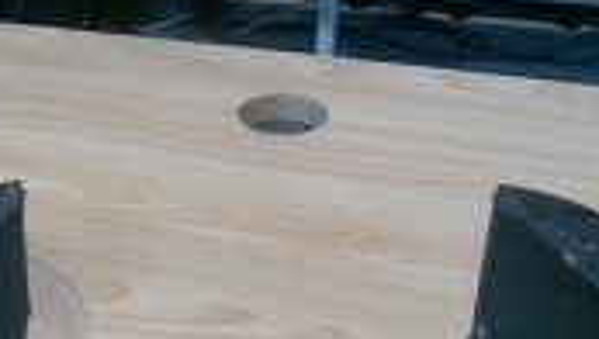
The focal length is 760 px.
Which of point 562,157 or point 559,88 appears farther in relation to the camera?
point 559,88

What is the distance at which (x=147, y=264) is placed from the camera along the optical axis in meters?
0.307

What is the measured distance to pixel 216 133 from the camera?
0.406m

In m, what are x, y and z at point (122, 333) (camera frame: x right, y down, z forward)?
(-0.066, 0.061, 0.271)

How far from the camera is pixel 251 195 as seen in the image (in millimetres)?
355

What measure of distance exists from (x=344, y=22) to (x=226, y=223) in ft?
6.156

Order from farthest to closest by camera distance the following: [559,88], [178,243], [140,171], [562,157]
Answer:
[559,88]
[562,157]
[140,171]
[178,243]

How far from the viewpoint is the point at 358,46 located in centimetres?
202.6

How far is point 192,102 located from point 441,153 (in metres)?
0.142

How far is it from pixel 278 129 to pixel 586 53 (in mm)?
1744

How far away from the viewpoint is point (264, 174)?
37.2cm

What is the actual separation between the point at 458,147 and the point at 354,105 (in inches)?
2.58

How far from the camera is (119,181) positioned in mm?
361

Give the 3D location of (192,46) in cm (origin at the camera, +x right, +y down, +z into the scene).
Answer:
(-7.3, -8.3, 50.7)

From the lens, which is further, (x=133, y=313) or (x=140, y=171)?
(x=140, y=171)

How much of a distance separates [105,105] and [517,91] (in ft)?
0.785

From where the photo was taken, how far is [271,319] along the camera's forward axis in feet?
0.931

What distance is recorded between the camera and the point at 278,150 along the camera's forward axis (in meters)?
0.393

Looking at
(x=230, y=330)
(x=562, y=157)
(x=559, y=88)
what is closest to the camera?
(x=230, y=330)

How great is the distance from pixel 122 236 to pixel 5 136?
0.390 feet

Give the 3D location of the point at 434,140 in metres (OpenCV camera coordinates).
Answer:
(0.068, -0.015, 0.409)

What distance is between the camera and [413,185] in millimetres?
371

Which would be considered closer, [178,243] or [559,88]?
[178,243]
